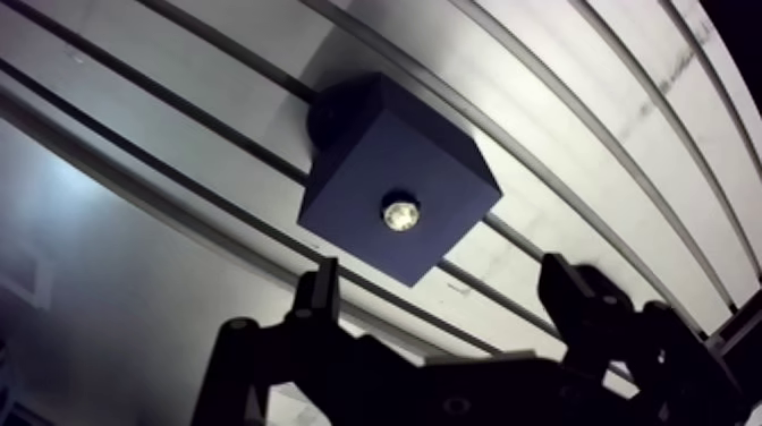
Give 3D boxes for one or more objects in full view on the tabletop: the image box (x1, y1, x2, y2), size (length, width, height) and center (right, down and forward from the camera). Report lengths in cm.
1. dark blue box: [298, 74, 501, 286]; [9.2, 7.6, 7.0]; [0.2, -2.7, 23.8] cm

